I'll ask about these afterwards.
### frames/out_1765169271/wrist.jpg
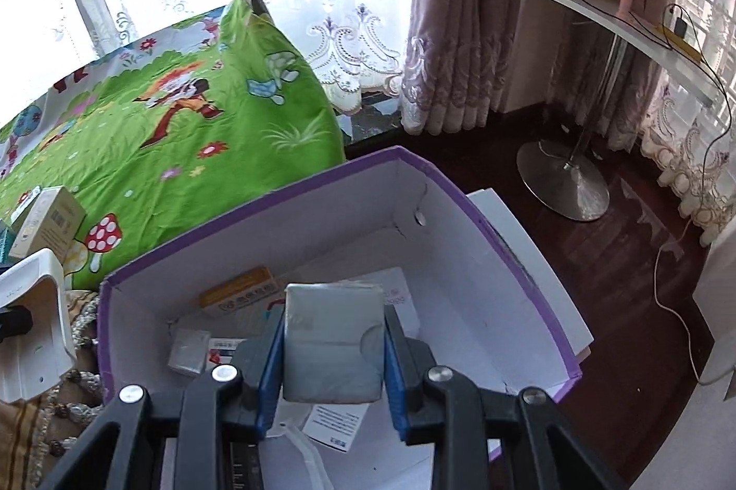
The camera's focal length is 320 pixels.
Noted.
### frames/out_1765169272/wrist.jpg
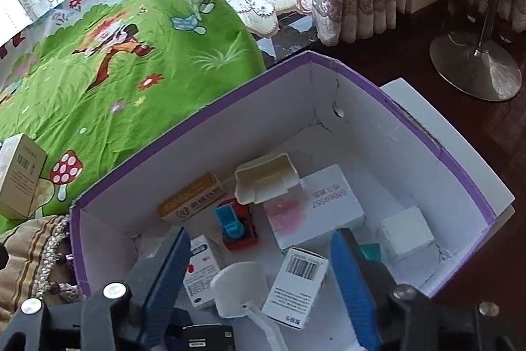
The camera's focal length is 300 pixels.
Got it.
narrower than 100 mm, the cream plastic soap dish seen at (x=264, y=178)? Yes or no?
Yes.
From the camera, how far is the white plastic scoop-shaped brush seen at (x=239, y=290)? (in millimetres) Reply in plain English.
The white plastic scoop-shaped brush seen at (x=239, y=290) sits about 258 mm away.
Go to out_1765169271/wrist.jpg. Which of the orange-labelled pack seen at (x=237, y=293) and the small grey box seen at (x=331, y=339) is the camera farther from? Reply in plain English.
Probably the orange-labelled pack.
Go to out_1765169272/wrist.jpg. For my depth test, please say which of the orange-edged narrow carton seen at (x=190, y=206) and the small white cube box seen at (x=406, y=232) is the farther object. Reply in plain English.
The orange-edged narrow carton is deeper.
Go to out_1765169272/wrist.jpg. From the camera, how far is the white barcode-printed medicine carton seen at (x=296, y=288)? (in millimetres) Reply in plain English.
About 247 mm from the camera.
